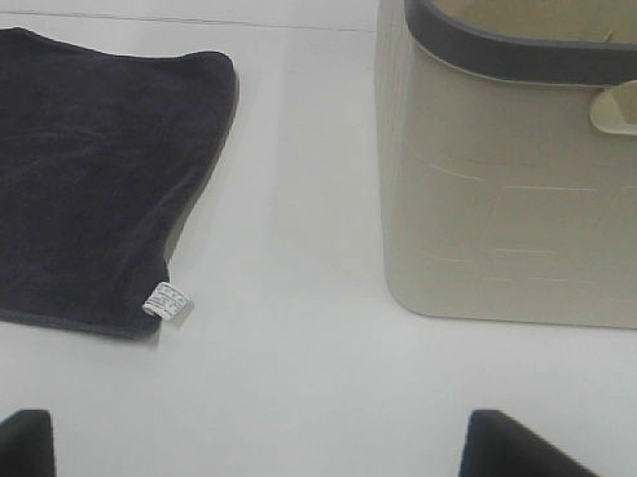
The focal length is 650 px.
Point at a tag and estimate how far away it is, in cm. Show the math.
Pixel: (168, 304)
Edges: (156, 315), (177, 288)
Size in the image = sqrt((177 - 156)^2 + (315 - 288)^2) = 34 px
Physical size: about 2.4 cm
Distance from the camera = focal length * physical size / size in the image = 650 * 2.4 / 34 = 45.9 cm
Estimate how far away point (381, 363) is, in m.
0.410
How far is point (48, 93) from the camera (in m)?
0.595
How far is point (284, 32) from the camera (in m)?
0.667
